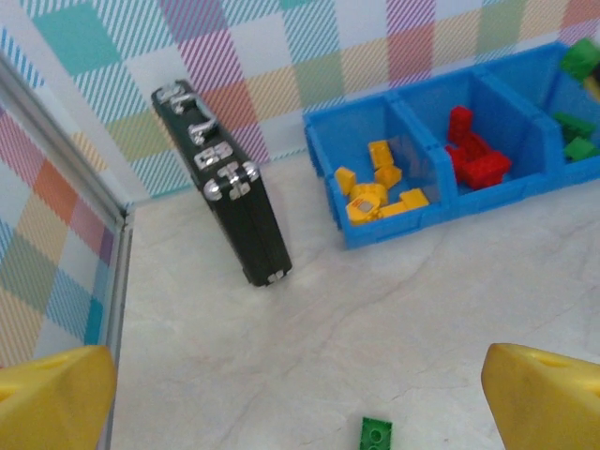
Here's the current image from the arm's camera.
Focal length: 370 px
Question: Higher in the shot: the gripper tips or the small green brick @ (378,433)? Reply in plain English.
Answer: In the shot, the gripper tips appear higher than the small green brick @ (378,433).

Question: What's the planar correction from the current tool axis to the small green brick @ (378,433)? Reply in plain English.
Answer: To face the small green brick @ (378,433) head-on, the hand should translate 8.6cm to the right and 28.7cm down.

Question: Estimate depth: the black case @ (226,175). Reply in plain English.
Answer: The black case @ (226,175) appears at a camera distance of 39.2cm.

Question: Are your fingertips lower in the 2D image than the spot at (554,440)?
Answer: No.

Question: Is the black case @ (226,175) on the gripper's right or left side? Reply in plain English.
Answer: The black case @ (226,175) lies to the gripper's left.

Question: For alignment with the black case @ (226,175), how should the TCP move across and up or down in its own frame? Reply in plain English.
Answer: Aligning the claw with the black case @ (226,175) in the tool frame takes 7.3cm to the left and 5.1cm down.

